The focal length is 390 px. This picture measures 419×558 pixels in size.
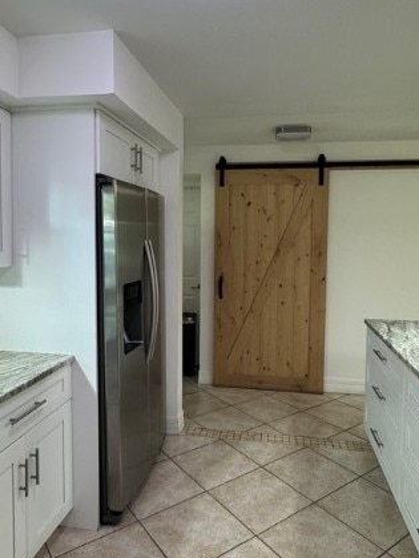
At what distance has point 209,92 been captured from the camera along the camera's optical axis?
97.1 inches

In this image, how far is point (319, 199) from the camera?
3.71m

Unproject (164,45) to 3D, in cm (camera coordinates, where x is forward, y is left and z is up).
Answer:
(185, 22, 113)

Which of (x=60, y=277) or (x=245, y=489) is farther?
(x=245, y=489)

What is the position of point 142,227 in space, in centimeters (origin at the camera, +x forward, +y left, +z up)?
(220, 37, 29)

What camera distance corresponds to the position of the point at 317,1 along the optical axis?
148 centimetres

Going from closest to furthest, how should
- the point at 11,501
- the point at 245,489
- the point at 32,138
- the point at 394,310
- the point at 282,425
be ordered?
the point at 11,501 < the point at 32,138 < the point at 245,489 < the point at 282,425 < the point at 394,310

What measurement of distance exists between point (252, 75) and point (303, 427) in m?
2.60

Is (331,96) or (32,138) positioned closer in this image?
(32,138)

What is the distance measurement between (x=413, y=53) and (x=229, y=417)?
282 cm

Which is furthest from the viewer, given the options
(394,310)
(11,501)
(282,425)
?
(394,310)

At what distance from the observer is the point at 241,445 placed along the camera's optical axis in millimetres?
2870

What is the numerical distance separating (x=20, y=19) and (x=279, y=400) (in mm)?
3389

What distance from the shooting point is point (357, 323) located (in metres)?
3.87

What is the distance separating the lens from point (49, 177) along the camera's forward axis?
1933 millimetres

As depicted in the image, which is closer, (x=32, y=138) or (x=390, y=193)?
(x=32, y=138)

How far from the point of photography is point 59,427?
6.24ft

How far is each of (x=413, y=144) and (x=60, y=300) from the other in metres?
3.40

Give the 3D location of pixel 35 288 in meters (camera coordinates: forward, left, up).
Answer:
(2.01, 0.89, -0.05)

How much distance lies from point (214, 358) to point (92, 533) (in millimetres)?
2172

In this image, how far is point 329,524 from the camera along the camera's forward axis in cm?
210

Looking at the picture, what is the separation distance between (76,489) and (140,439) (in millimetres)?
396

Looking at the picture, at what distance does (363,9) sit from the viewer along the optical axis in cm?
153
